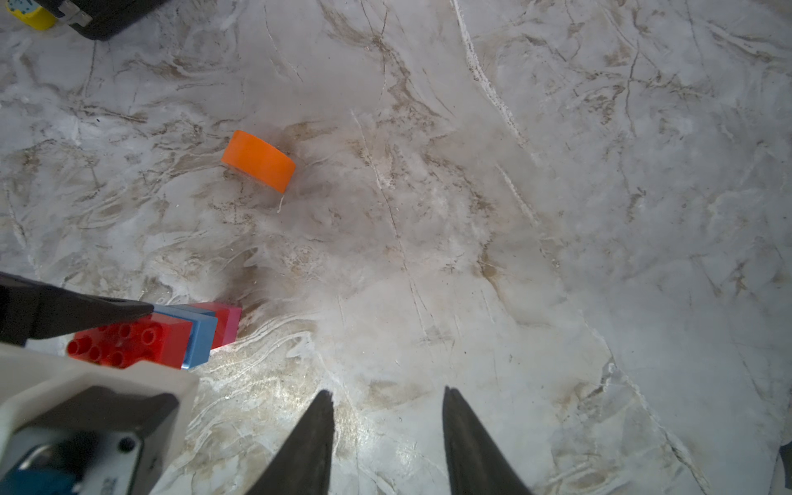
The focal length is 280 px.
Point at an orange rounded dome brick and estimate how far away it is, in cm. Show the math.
Position in the image: (251, 153)
Edges: (252, 175), (269, 144)
Apparent size = √((269 - 252)² + (175 - 144)²) = 35 px
Physical size ≈ 3.2 cm
Distance from the camera = focal length · physical size / apparent size = 280 · 3.2 / 35 = 25.6 cm
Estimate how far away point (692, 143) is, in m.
0.271
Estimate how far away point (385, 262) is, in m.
0.273
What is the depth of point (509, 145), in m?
0.280
